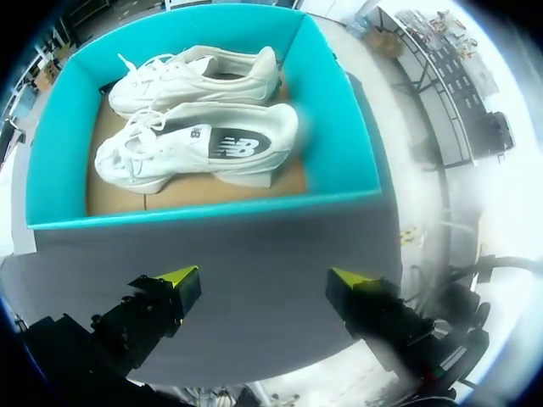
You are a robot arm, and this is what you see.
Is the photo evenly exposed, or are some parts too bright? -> Some parts are too bright, especially the washed-out area along the right side.
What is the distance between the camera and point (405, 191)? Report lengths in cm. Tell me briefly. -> Relative to the camera, point (405, 191) sits at a depth of 133.5 cm.
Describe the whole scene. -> An open teal box holding a pair of white shoes sits on a dark gray surface. Two black robotic grippers with yellow-green parts reach in from the bottom of the view. Behind them is a bright room with a light floor and a cluttered table on the right.
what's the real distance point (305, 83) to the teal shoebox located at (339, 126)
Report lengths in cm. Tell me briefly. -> From point (305, 83) to the teal shoebox located at (339, 126) it is 10.8 cm.
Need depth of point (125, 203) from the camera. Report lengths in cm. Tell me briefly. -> Measured from the camera, point (125, 203) is 22.0 cm away.
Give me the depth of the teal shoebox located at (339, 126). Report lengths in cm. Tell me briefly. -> In this image, the depth of the teal shoebox located at (339, 126) is roughly 17.1 cm.
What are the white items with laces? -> A pair of sneakers
